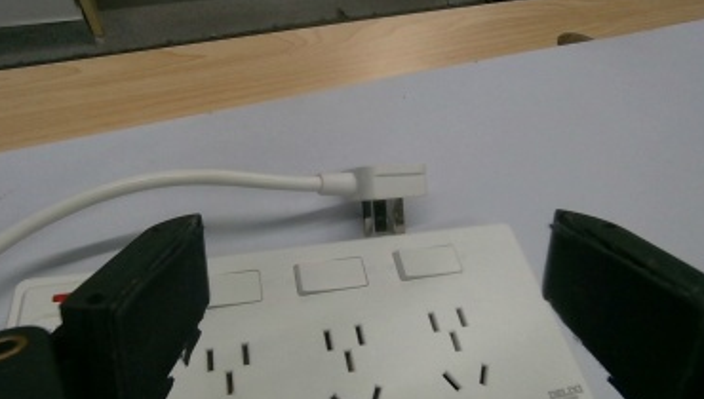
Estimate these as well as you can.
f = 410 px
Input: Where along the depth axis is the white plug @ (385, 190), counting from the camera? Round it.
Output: Roughly 8 in
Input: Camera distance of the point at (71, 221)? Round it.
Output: Roughly 8 in
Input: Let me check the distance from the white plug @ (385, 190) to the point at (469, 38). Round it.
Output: Roughly 10 in
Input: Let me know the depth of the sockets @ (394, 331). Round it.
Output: Roughly 6 in
